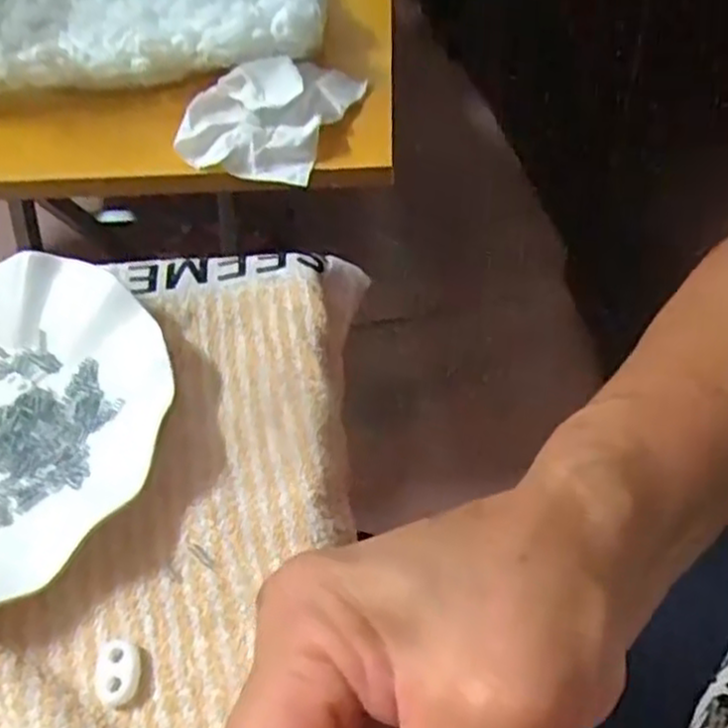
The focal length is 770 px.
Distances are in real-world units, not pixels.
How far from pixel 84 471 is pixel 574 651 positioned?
235 millimetres

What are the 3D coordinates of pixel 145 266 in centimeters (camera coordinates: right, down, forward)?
(-11.6, -5.2, 41.0)

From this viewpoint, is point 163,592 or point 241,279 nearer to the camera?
point 163,592

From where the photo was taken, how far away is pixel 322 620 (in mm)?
159

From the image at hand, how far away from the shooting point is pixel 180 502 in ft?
1.053

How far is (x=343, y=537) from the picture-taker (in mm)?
321

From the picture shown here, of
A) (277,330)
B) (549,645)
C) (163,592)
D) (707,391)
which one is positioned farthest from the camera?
(277,330)

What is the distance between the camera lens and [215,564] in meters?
0.304

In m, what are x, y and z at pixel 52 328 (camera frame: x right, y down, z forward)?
(-0.150, -0.017, 0.372)

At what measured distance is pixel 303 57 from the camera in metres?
0.508

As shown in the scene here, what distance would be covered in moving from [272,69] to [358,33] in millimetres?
104

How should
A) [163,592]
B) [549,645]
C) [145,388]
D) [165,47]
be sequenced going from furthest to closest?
[165,47], [145,388], [163,592], [549,645]

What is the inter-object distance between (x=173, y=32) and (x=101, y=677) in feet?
1.289

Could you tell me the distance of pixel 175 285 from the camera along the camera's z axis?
1.316ft

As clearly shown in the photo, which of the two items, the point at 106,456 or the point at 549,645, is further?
the point at 106,456

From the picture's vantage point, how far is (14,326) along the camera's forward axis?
37.7 centimetres

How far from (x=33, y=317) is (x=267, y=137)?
0.177m

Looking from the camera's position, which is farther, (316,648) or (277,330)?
(277,330)

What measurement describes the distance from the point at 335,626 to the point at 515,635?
0.036m

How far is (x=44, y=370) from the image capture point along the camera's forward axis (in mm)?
364

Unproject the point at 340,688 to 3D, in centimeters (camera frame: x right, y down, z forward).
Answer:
(-0.5, 6.6, 15.6)

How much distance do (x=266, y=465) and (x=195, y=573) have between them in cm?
5.4

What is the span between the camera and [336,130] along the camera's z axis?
18.65 inches
